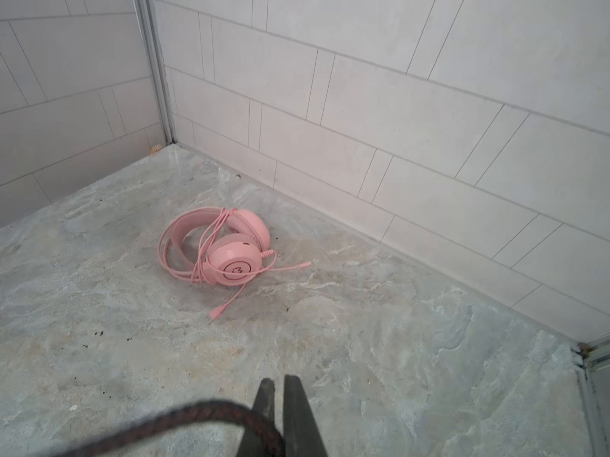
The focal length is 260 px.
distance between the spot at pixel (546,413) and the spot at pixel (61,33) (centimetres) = 114.8
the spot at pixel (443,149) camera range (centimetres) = 52.8
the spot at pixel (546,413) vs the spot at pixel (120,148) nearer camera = spot at pixel (546,413)
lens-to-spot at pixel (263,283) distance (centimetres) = 51.7
